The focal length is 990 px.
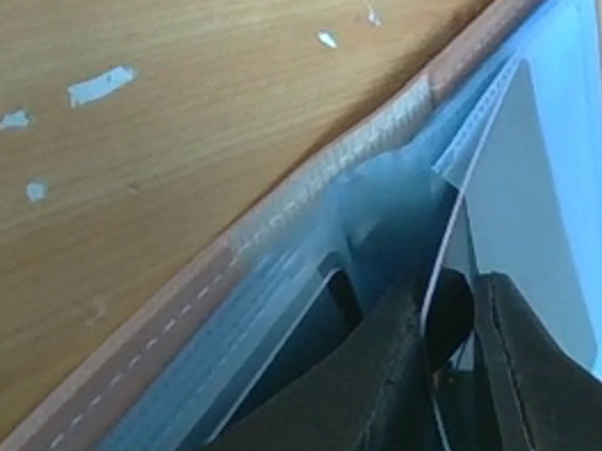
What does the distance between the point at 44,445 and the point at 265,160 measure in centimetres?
4.4

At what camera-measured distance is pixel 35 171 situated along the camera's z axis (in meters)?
0.10

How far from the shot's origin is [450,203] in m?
0.16

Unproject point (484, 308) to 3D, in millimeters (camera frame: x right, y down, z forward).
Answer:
(24, 11, 127)

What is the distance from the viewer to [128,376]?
0.12m

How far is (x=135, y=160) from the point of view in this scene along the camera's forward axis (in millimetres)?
114

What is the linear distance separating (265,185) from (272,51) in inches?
0.69

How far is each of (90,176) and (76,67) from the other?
0.039 feet

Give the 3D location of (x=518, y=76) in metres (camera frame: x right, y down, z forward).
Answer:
(0.039, -0.027, 0.173)

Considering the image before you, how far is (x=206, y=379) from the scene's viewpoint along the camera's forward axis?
5.00 inches

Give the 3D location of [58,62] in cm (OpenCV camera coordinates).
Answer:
(-2.4, -1.7, 10.5)

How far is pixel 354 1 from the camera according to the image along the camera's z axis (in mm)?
139

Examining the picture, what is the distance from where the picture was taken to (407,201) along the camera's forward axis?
0.15 metres

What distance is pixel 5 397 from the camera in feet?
0.35

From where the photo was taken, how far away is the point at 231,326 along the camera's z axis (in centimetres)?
12.9
